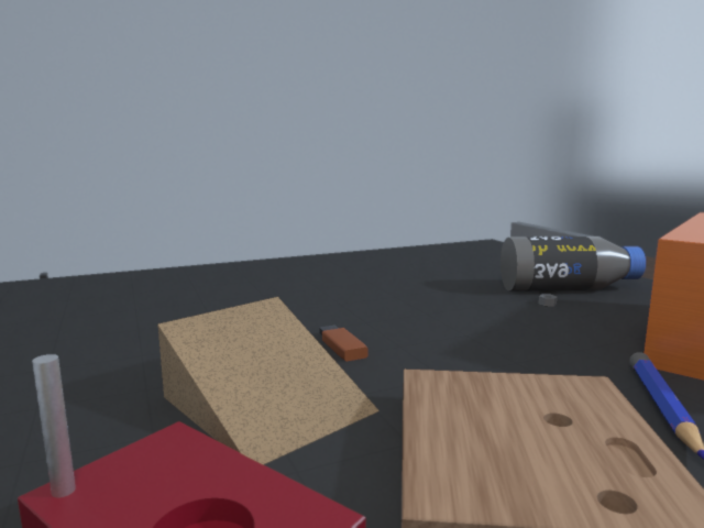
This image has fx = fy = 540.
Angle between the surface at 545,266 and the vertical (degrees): 7
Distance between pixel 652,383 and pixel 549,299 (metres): 0.165
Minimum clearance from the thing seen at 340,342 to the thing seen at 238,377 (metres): 0.028
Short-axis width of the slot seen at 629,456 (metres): 0.012
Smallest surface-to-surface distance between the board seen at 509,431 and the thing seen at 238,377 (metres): 0.012
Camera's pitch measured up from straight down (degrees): 77
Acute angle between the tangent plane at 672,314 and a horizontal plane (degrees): 90
